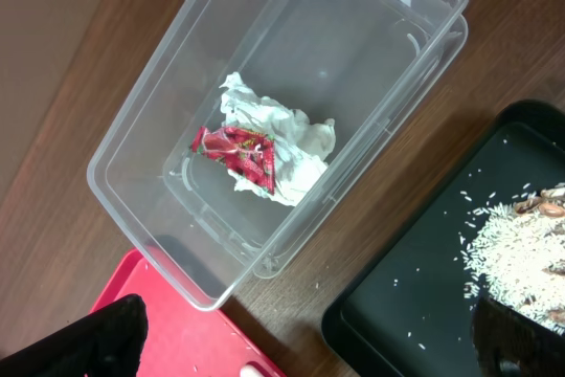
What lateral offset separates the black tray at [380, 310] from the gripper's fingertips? right by 2.7 inches
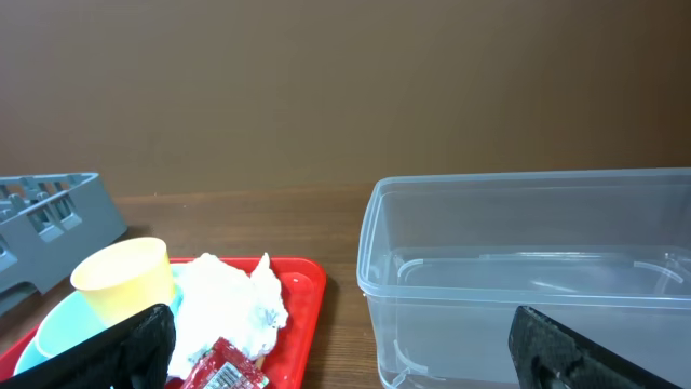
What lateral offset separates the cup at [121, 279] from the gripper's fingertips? left by 7.6 inches
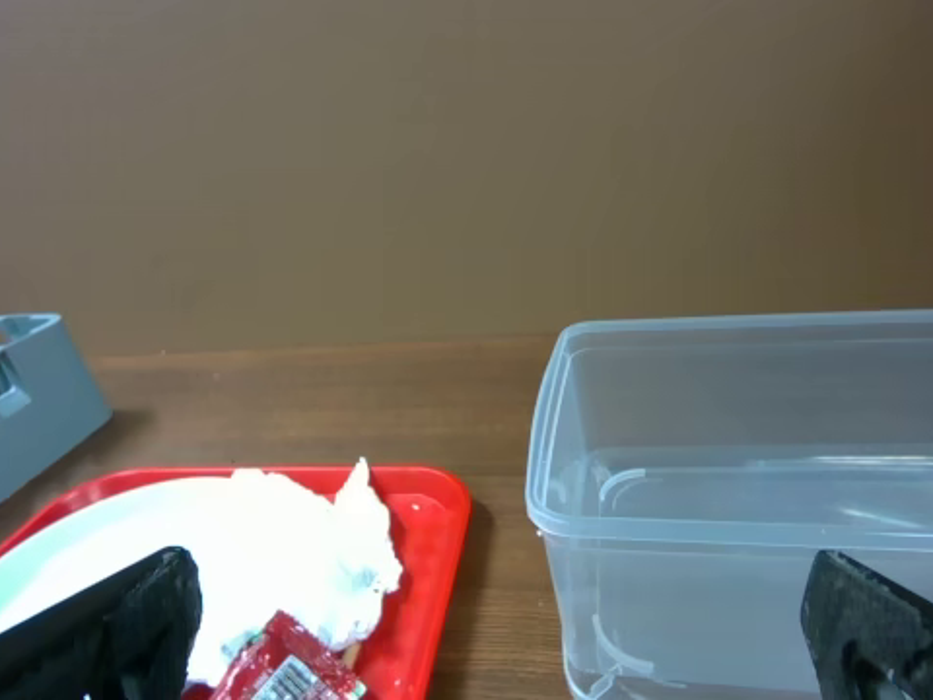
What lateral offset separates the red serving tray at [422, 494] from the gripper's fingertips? left by 2.1 inches
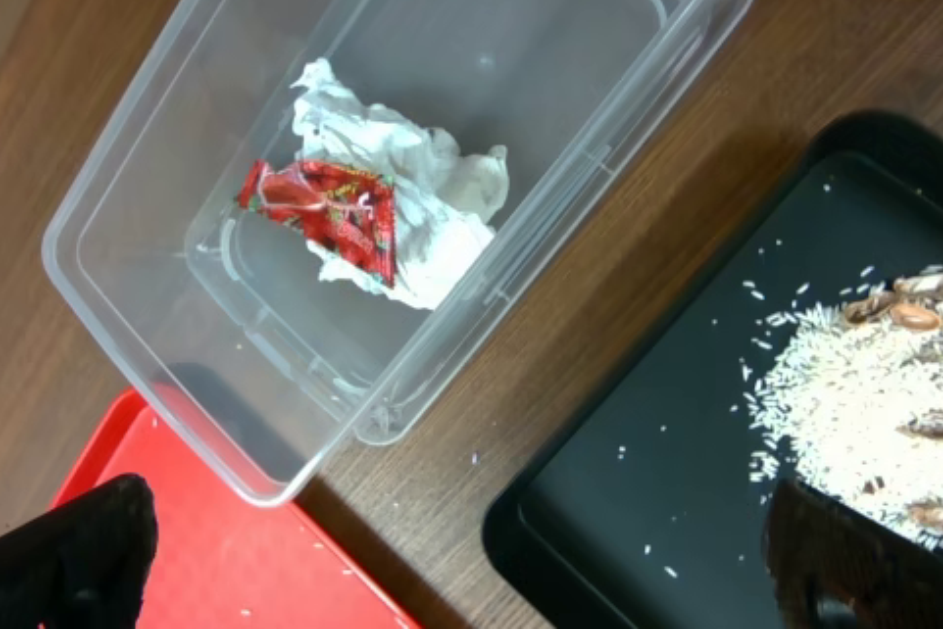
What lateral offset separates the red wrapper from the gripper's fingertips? left by 2.8 inches
